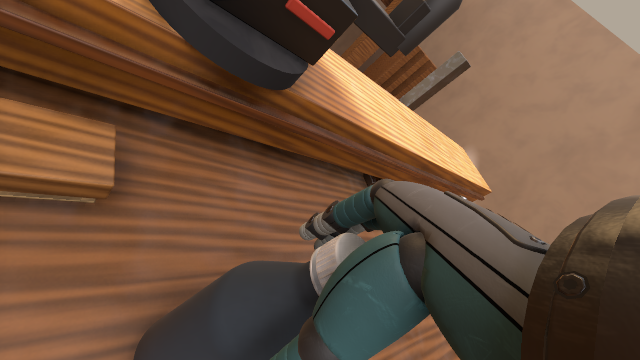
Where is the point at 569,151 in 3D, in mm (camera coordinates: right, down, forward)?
(1280, -146, 1464)

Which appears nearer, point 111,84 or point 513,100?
point 111,84

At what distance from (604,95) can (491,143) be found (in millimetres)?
521

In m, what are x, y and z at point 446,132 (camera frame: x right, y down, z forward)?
(0.844, -0.317, 1.903)

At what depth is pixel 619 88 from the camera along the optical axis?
1.37 meters

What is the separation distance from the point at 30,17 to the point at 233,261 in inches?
9.09

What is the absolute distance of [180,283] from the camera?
0.774ft

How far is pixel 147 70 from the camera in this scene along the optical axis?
230 mm

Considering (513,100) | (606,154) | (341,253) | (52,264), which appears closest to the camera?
(341,253)

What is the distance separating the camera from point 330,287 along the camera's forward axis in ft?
0.27

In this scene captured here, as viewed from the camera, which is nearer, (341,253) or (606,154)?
(341,253)

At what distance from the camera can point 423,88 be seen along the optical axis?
122.7cm

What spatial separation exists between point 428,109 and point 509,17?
68.9cm

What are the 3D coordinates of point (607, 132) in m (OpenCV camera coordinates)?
(1.390, -0.230, 1.380)

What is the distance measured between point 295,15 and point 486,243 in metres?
0.27

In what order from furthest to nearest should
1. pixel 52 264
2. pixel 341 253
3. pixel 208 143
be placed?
pixel 208 143 > pixel 52 264 > pixel 341 253

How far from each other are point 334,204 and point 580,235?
115 mm

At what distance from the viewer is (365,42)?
1.62m

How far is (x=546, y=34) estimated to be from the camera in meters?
1.61

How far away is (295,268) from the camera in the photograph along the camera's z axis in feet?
0.42

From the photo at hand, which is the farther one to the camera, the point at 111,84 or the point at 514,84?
the point at 514,84

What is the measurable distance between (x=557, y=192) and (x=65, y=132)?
6.224 feet

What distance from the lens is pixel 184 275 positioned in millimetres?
242
